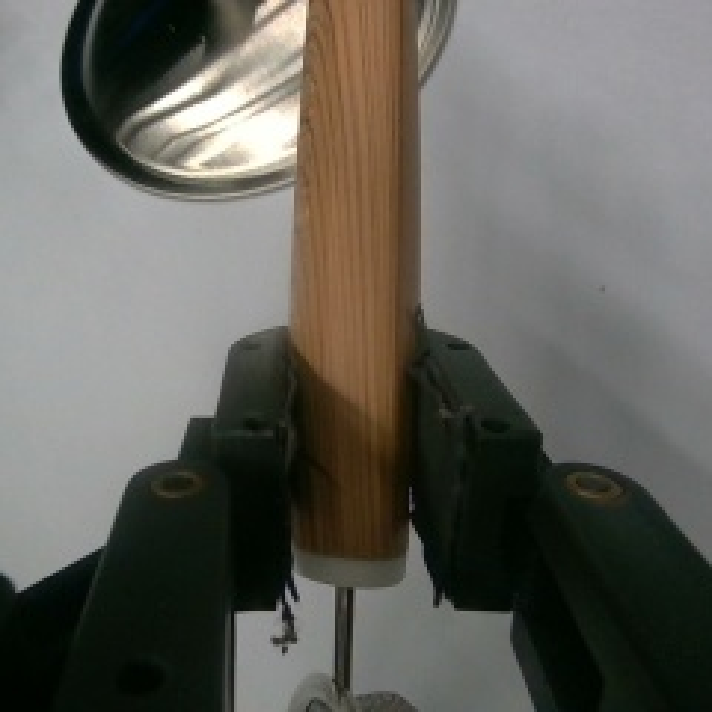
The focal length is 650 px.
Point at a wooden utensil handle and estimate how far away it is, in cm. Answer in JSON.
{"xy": [357, 223], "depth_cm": 9.7}
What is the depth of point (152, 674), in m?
0.05
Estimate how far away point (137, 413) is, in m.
0.20
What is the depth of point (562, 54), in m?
0.19
